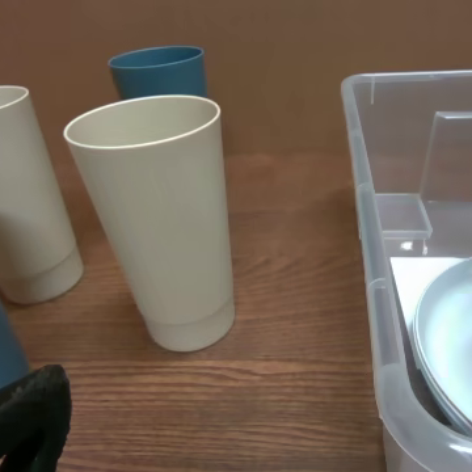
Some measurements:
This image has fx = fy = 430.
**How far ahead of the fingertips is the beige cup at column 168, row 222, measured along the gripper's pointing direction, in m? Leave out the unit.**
0.151

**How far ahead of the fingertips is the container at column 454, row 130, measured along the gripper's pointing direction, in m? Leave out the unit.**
0.358

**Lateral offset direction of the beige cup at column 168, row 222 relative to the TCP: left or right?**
left

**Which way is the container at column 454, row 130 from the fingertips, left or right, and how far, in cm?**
right by 17.2

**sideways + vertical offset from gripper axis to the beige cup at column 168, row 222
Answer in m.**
left by 0.064 / down by 0.027

